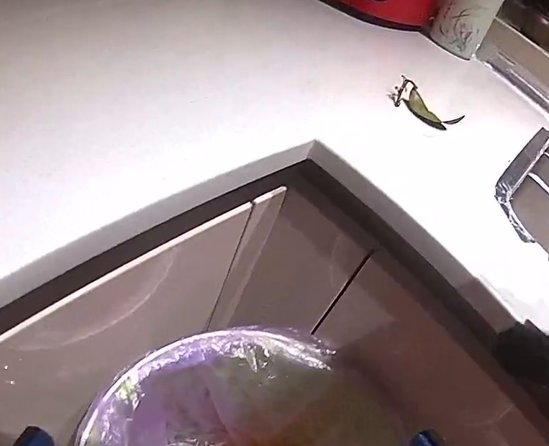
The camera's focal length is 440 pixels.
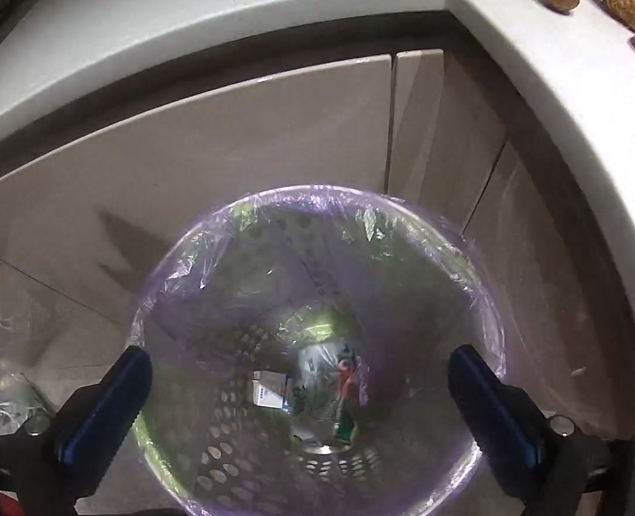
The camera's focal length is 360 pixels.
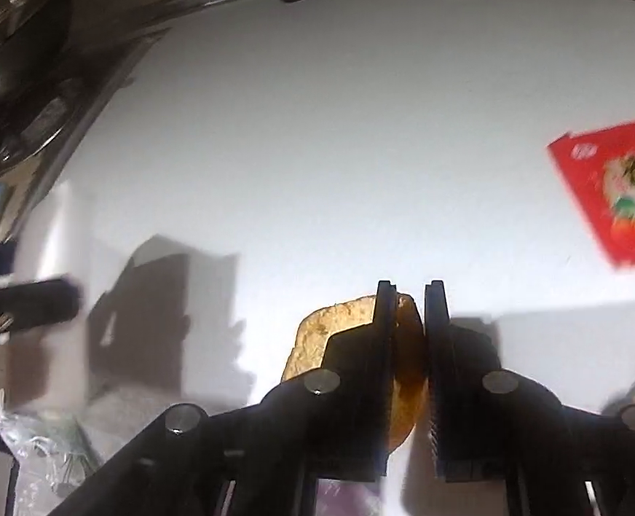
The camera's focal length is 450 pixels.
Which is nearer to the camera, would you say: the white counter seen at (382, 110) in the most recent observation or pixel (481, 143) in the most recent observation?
pixel (481, 143) in the most recent observation
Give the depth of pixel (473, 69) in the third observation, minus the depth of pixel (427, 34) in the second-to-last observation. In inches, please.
6.8
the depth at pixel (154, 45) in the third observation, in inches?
24.2
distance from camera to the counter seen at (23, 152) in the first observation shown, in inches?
8.3
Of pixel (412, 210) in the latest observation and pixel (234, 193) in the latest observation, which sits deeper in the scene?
pixel (234, 193) in the latest observation
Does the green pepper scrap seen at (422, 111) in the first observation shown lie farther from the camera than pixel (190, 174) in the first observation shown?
yes
